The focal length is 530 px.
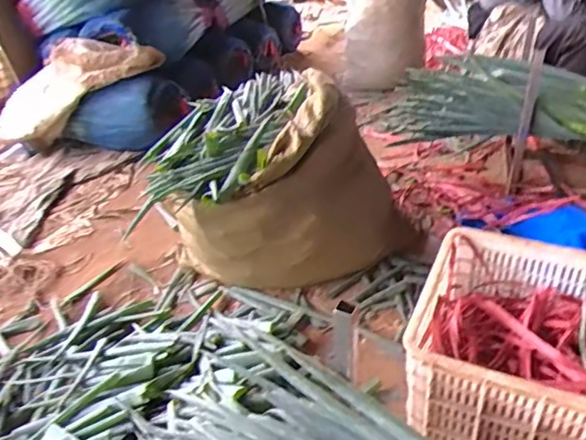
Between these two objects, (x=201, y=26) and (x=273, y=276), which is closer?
(x=273, y=276)

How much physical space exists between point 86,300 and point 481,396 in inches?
38.93

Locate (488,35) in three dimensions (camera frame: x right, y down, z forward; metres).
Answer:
(0.714, -0.670, 1.907)

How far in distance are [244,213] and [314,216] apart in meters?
0.162

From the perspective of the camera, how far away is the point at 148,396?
3.446 ft

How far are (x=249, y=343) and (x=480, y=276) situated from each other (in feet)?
1.638

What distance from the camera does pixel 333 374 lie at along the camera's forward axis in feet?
2.335

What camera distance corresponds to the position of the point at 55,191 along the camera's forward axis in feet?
5.682

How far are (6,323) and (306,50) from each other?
6.116 ft

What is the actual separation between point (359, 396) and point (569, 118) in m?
1.182

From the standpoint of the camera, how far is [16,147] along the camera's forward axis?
188.5 centimetres

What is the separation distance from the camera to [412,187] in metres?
1.706

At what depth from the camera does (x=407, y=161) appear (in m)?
1.825

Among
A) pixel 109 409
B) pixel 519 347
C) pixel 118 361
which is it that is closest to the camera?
pixel 519 347

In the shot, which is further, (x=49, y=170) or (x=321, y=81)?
(x=49, y=170)

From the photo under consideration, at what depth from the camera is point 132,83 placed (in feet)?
5.664

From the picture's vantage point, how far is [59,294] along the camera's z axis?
1.404 m

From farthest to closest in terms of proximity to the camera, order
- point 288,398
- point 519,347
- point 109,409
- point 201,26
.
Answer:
1. point 201,26
2. point 109,409
3. point 519,347
4. point 288,398

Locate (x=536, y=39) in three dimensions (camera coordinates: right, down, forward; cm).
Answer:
(80.4, -59.5, 172.0)

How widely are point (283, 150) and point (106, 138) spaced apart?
3.025 feet

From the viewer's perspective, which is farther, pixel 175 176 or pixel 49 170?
pixel 49 170

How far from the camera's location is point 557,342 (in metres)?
0.923

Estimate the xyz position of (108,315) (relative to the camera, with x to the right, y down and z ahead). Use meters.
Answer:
(-0.451, 0.233, 1.335)
